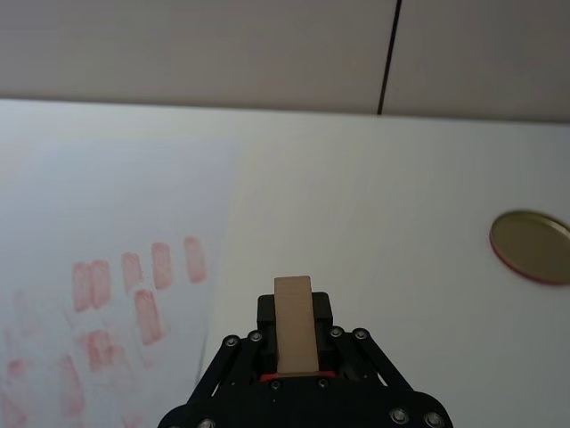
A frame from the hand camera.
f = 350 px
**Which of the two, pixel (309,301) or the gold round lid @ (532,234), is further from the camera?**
Of pixel (309,301) and the gold round lid @ (532,234), the one sitting further away is the gold round lid @ (532,234).

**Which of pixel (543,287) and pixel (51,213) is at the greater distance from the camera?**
Of pixel (543,287) and pixel (51,213), the one with the larger depth is pixel (51,213).

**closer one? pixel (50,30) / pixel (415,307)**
Of pixel (50,30) and pixel (415,307), the lower depth value goes to pixel (415,307).

